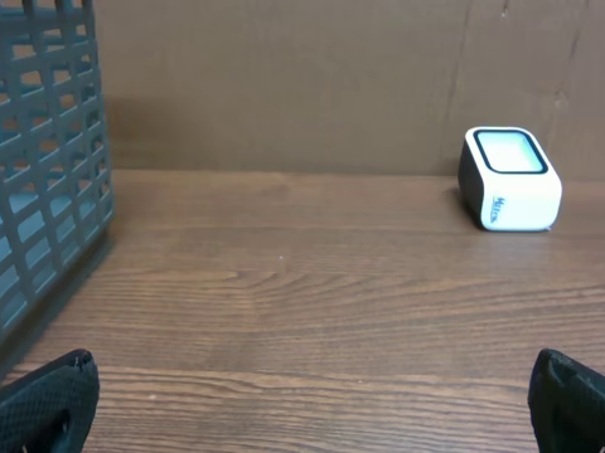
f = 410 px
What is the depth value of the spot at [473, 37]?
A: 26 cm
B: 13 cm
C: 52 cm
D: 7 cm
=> C
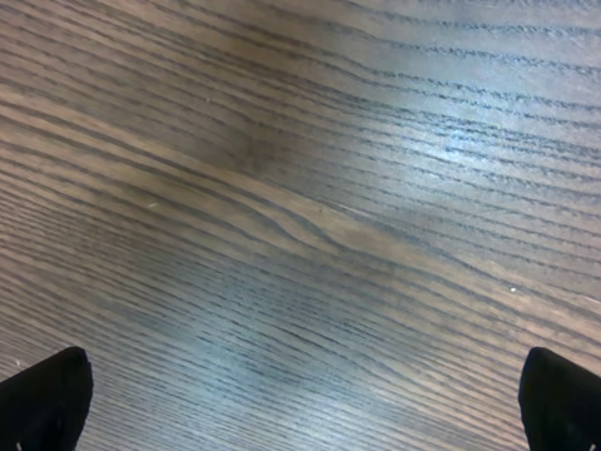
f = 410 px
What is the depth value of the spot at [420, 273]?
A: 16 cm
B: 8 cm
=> A
